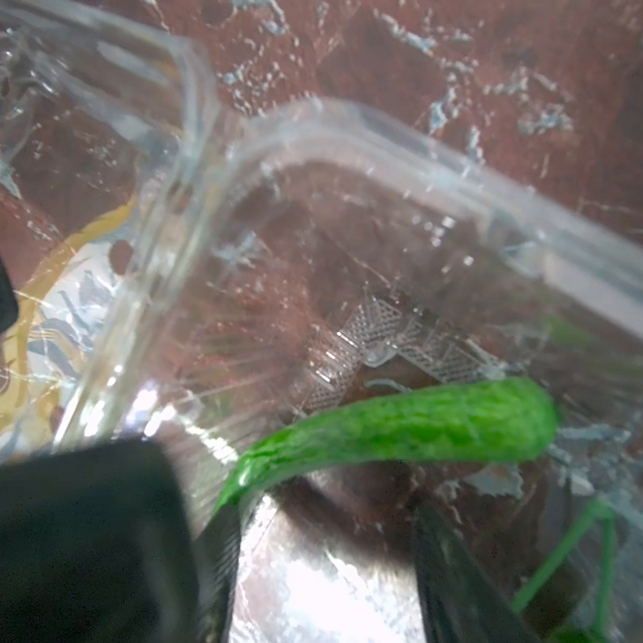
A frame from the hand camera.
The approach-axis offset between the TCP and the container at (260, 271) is 4.0cm.
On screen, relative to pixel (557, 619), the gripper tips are higher.
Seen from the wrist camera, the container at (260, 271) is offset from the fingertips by 2.0cm left.
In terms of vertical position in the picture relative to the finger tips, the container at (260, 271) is further up.
